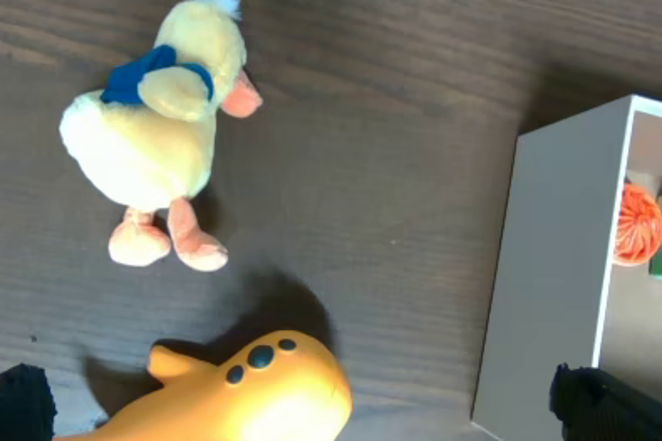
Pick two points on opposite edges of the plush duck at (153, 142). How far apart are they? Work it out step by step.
Physical size ≈ 14.3 cm
Opposite edges: (128, 263), (184, 1)
Size in the image = sqrt((184 - 128)^2 + (263 - 1)^2) = 268 px
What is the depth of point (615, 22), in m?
0.383
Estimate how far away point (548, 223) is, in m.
0.301
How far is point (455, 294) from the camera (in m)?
0.344
